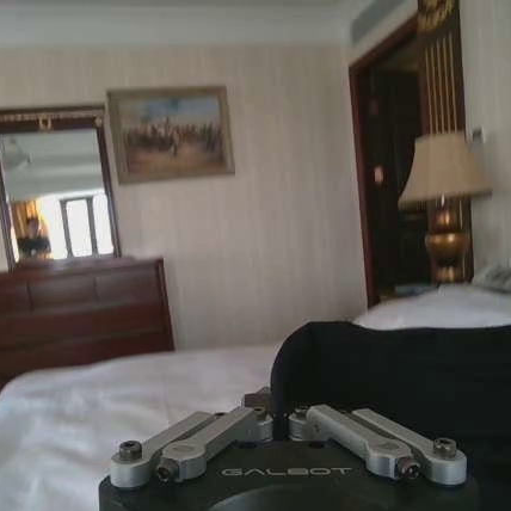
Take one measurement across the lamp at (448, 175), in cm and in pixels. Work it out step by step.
Physical span ≈ 60.2 cm
Edges: (429, 254), (460, 131)
Apparent span = √((460 − 429)² + (254 − 131)²) = 127 px
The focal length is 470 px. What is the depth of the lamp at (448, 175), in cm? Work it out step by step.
Depth = focal length × physical span ÷ apparent span = 470 × 60.2 ÷ 127 = 222.8 cm
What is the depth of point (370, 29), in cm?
313.7
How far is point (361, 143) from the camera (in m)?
3.429
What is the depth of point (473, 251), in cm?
249.9
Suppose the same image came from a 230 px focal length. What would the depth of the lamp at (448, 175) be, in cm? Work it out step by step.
Depth = focal length × physical span ÷ apparent span = 230 × 60.2 ÷ 127 = 109.0 cm
